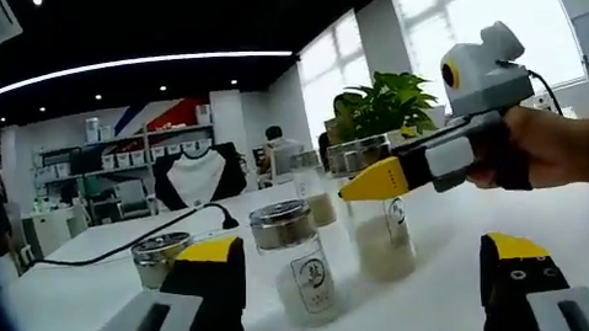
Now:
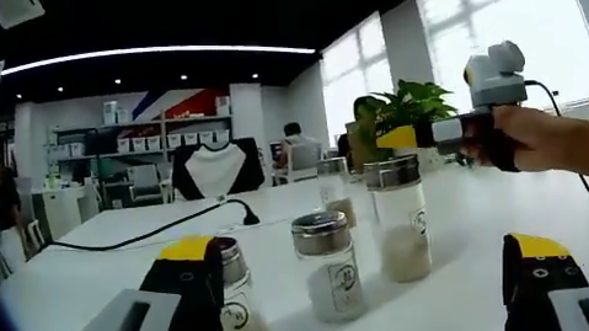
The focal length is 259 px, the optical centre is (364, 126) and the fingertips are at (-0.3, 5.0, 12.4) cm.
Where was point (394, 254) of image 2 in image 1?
[370, 249]
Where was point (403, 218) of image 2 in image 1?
[377, 207]
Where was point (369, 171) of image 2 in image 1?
[334, 154]
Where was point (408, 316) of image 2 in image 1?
[389, 319]
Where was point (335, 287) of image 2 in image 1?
[301, 284]
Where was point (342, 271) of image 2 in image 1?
[307, 265]
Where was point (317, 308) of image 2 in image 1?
[289, 311]
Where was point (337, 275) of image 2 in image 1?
[302, 270]
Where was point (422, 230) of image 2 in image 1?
[399, 220]
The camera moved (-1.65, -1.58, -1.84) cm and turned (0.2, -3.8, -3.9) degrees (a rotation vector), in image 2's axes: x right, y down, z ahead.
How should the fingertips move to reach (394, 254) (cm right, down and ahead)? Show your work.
Same point in image 1: (370, 249)
Lens distortion: too large to triangulate
Depth by eye: about 22.1 cm
Right of the camera: about 2.7 cm
Down from the camera: about 11.9 cm
Offset = (right, down, depth) - fingertips = (2.7, 11.9, 22.1) - (-0.3, 5.0, 12.4) = (3.0, 6.9, 9.7) cm
Is that point where the fingertips would close? no
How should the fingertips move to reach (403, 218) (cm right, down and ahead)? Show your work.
Same point in image 1: (377, 207)
Lens distortion: too large to triangulate
Depth by eye: about 21.9 cm
Right of the camera: about 3.5 cm
Down from the camera: about 8.2 cm
Offset = (right, down, depth) - fingertips = (3.5, 8.2, 21.9) - (-0.3, 5.0, 12.4) = (3.8, 3.2, 9.5) cm
Is that point where the fingertips would close? no
